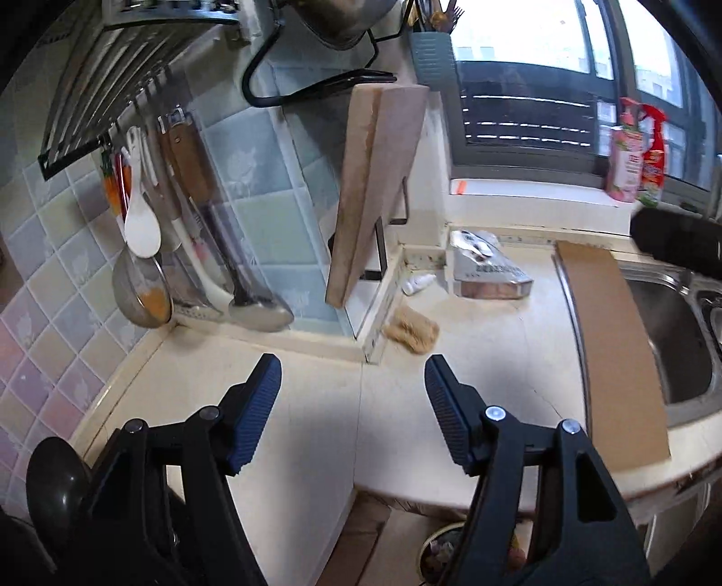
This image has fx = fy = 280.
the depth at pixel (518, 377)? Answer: 15.0 in
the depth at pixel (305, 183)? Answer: 12.4 in
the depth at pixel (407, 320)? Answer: 19.8 in
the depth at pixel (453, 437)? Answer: 3.2 in
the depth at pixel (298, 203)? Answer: 13.3 in
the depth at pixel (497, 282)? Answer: 19.3 in
